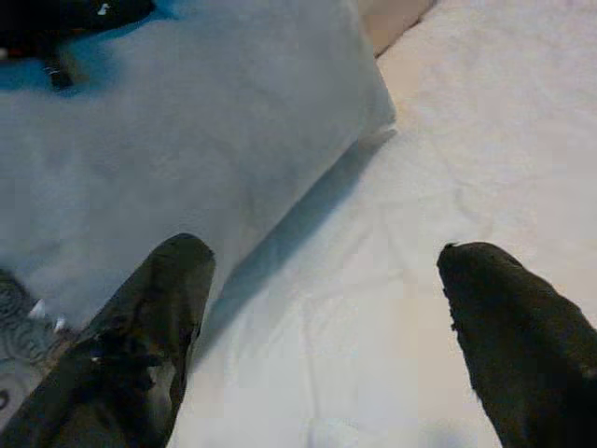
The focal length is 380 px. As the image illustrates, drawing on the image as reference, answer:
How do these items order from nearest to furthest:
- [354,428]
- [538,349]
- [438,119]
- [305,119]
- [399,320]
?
[538,349], [354,428], [399,320], [305,119], [438,119]

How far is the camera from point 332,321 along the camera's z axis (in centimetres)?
28.4

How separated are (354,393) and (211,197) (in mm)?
166

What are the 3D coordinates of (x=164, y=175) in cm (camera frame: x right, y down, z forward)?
(-9.1, -3.1, 25.8)

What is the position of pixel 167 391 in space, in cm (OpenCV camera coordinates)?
(-2.3, 3.1, 6.8)

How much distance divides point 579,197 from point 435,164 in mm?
132

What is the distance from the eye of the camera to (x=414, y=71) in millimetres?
594

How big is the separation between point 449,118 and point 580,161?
0.503 feet

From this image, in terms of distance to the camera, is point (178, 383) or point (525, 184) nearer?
point (178, 383)

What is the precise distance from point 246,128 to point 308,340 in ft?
0.550

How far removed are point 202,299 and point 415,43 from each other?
71.4 cm

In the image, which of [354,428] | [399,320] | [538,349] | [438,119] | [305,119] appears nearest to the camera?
[538,349]

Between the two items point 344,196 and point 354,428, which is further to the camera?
point 344,196

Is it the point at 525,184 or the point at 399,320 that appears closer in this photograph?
the point at 399,320

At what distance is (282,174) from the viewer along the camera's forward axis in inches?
12.95

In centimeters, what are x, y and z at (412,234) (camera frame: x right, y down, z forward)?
(10.3, 1.2, 34.0)

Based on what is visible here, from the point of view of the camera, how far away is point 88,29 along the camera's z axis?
0.777 feet

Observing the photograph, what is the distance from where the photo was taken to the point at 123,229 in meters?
0.245

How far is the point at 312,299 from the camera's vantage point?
304mm

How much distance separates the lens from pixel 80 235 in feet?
0.768

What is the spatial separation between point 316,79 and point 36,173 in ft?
0.751

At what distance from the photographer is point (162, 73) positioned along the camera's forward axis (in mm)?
258

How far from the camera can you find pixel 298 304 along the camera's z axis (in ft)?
0.990
